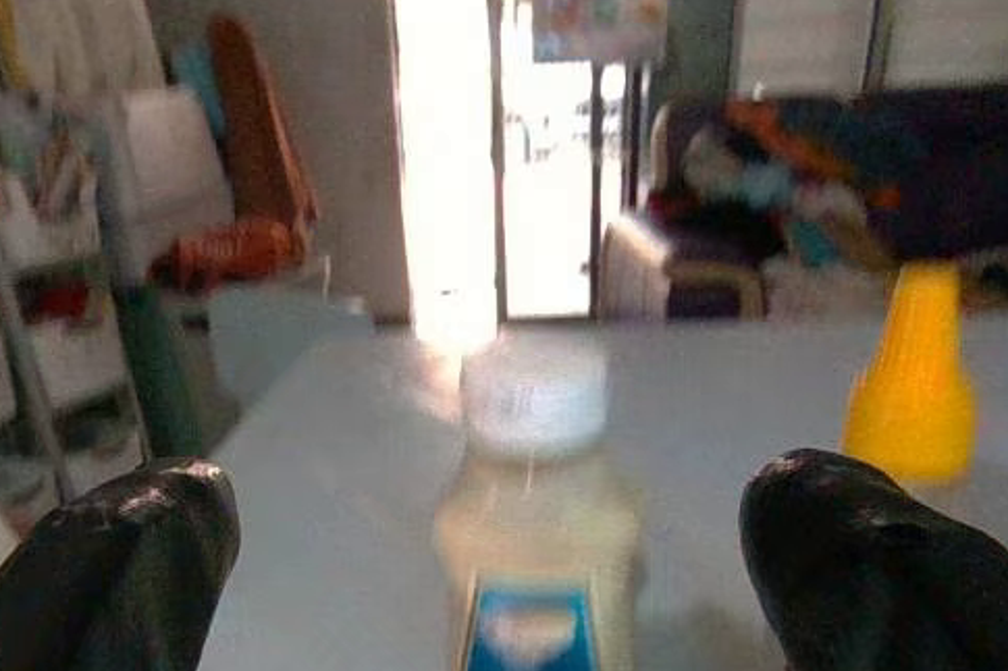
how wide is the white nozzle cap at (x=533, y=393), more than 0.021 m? Yes.
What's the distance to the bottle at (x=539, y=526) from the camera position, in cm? 23.0 cm.
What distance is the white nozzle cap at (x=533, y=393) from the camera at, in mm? 216 mm.
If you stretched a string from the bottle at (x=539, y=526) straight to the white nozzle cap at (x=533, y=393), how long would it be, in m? 0.038 m.
